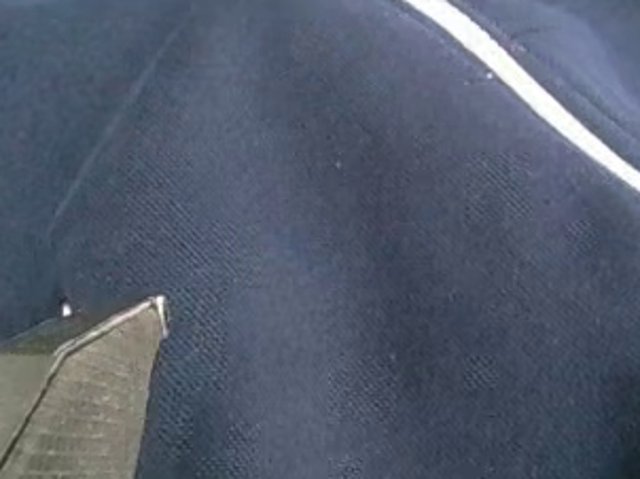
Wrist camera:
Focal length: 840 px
Guess how far the spot at (607, 463) is from the lens. I need it in cm. Tell me briefly. -> 10.2 cm from the camera.
Say which is more distant from the camera: the spot at (168, 85) or the spot at (346, 185). Answer in a sentence. -> The spot at (168, 85) is further.
camera to the spot at (365, 13) distance pls
I need it in cm. Tell me briefly. -> Roughly 15.4 cm from the viewpoint.
please estimate depth for the spot at (191, 293)
I need it in cm. Tell me briefly. -> Estimated at 12.1 cm.
Not the pixel distance, the real one: how far is the spot at (255, 346) from the spot at (365, 13) (cm)? Tell me briefly. -> About 6.8 cm apart.
Give me the depth of the spot at (255, 346). I need it in cm. Tell me briefly. -> Roughly 12.1 cm.
